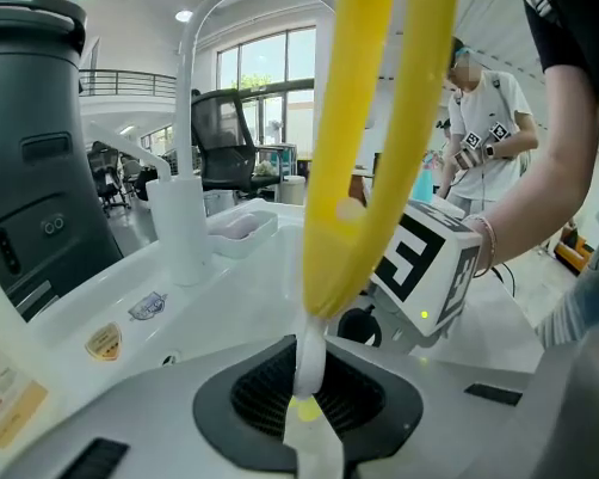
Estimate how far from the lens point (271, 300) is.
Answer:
roughly 297 mm
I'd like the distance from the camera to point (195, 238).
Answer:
roughly 168 mm
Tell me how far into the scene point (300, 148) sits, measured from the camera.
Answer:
roughly 4643 mm
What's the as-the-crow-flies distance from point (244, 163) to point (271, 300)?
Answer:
roughly 1004 mm
